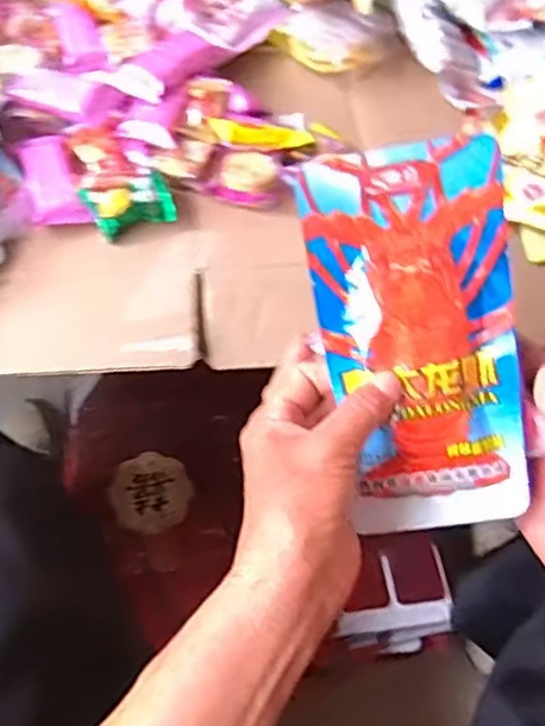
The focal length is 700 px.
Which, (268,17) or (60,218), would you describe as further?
(268,17)

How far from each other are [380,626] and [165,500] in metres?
0.25

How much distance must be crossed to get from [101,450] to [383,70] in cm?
48.5

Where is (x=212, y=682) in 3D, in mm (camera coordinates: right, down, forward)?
(-24, 127, 289)

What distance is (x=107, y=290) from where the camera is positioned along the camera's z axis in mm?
495

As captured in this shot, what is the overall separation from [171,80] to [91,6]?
0.14m

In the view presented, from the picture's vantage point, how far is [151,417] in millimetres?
792

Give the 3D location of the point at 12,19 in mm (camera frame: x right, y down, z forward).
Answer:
(-231, -305, 591)

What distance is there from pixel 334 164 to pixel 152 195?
0.20 metres

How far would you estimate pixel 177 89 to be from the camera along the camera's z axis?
0.53 meters

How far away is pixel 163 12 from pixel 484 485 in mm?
464

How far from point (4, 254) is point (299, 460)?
28.2cm

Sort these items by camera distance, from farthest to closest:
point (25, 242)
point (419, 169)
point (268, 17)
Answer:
point (268, 17) → point (25, 242) → point (419, 169)

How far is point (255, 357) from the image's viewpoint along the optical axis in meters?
0.50

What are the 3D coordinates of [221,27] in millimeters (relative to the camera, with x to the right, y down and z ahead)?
(-43, -288, 578)

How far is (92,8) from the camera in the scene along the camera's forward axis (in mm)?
588

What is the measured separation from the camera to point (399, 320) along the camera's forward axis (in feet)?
1.17

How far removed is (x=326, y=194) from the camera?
0.34 m

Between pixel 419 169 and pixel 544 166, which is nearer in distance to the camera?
pixel 419 169

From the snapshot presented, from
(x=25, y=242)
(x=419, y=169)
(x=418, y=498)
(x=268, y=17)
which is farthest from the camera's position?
(x=268, y=17)

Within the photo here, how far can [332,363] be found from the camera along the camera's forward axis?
366mm

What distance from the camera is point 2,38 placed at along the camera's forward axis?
57.7cm

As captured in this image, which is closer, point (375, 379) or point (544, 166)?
point (375, 379)
